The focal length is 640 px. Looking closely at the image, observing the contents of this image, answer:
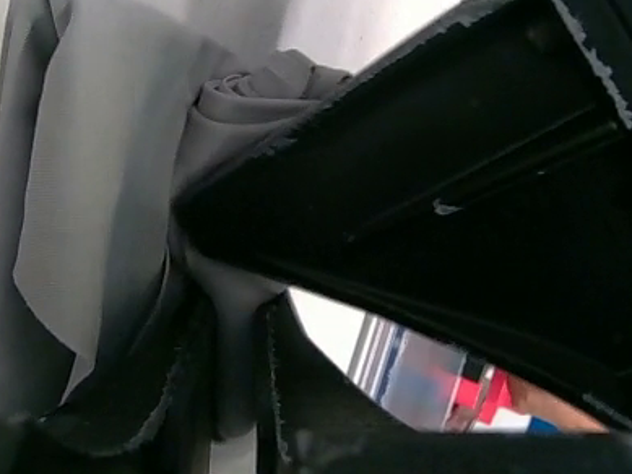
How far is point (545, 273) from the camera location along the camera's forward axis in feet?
0.33

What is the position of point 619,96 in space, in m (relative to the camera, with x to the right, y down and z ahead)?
(0.039, -0.018, 0.081)

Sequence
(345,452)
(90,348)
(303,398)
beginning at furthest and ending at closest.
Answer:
(90,348)
(303,398)
(345,452)

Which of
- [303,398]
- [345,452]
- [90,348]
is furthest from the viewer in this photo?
[90,348]

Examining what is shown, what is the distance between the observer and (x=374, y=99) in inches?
3.98

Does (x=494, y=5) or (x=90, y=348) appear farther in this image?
(x=90, y=348)

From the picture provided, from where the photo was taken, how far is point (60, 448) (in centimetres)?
3.9

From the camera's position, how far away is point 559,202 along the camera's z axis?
9.6 cm

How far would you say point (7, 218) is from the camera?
0.09 meters

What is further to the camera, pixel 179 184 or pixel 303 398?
pixel 179 184

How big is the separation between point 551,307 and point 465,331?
0.01 metres

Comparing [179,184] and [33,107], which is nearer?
[33,107]

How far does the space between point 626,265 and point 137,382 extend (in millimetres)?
72

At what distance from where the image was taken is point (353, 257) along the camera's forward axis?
11.3 centimetres

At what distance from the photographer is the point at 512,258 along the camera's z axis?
10.3 cm

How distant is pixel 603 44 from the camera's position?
0.08m

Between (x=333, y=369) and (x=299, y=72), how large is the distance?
0.215 feet

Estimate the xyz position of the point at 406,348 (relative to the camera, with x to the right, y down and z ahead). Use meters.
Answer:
(0.057, 0.069, 0.410)

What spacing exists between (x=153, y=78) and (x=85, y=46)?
2.1 cm

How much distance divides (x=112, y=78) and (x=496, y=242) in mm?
67

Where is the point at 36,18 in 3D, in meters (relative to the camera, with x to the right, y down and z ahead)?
(-0.039, -0.030, 0.083)

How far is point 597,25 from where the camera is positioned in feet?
0.26

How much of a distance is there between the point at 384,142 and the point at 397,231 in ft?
0.05
